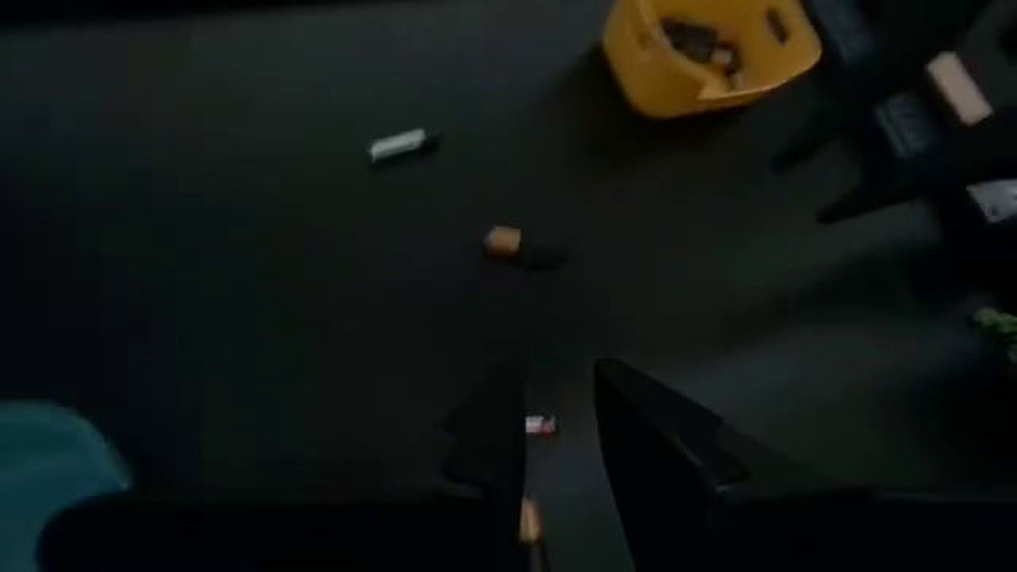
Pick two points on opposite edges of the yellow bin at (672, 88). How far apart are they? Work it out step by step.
True span ≈ 16.2 cm
Opposite edges: (607, 59), (817, 59)
Apparent span = 817 - 607 = 210 px
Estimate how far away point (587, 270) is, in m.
0.326
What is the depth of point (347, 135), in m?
0.299
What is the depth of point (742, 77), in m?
0.429
